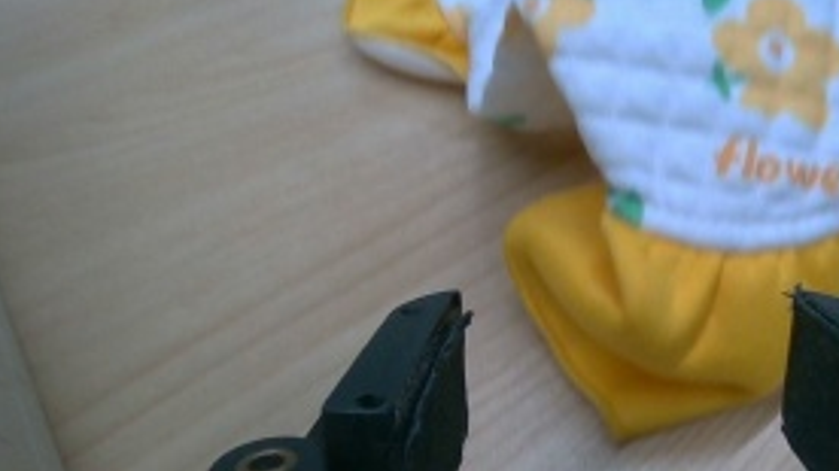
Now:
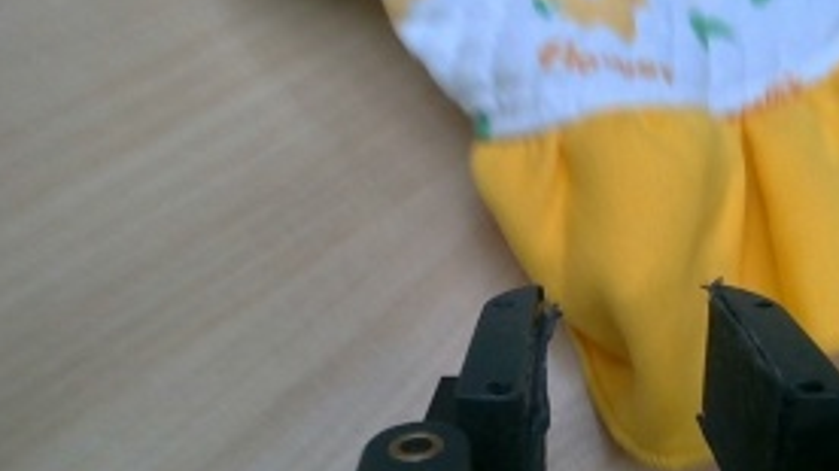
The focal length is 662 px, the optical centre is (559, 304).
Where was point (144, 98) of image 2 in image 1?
[360, 276]
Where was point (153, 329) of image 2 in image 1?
out of view
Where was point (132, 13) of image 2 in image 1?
[350, 190]
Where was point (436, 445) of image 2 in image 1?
on the gripper
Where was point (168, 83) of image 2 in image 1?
[381, 261]
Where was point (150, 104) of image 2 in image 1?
[365, 283]
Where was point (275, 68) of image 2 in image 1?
[478, 248]
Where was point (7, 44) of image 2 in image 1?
[244, 219]
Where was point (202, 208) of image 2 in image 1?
hidden
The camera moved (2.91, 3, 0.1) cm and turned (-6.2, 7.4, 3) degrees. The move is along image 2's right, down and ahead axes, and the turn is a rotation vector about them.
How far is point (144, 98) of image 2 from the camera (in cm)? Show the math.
Match in image 1: (360, 276)
Lens distortion: small
With the camera's turn undone = (360, 276) rotated by (6.2, -7.4, -3) degrees = (257, 214)
Parallax in y = 214 − 98 = 116 px
Pixels from centre = 214 − 304 = -90 px
Depth = (focal length × move down − pixels from centre × move ahead) ÷ parallax = (662 × 3 − (-90) × 0.1) ÷ 116 = (1986 − (-9)) ÷ 116 = 1995 ÷ 116 = 17.2 cm
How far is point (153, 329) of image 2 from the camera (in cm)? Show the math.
Match in image 1: out of view, so can't triangulate
Depth by eye ≈ 14.1 cm
